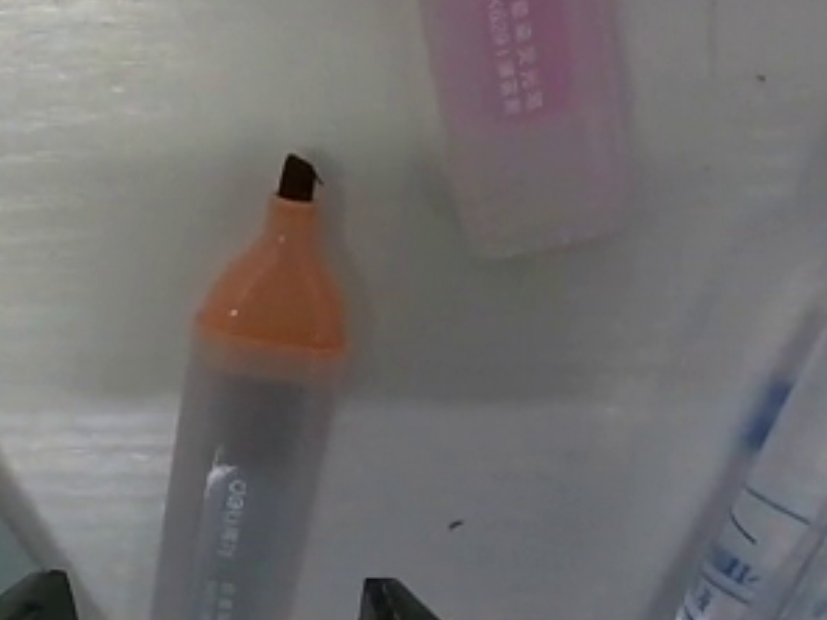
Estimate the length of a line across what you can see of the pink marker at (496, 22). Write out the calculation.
Real span ≈ 2.6 cm
Edges: (424, 33), (612, 6)
Span in pixels = √((612 − 424)² + (33 − 6)²) = 190 px
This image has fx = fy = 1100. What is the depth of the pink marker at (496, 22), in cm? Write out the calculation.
Depth = focal length × real span ÷ span in pixels = 1100 × 2.6 ÷ 190 = 15.1 cm
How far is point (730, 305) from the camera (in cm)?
17.0
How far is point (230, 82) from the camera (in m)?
0.157
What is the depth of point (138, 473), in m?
0.184
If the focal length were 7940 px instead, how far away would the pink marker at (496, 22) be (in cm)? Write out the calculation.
Depth = focal length × real span ÷ span in pixels = 7940 × 2.6 ÷ 190 = 108.7 cm
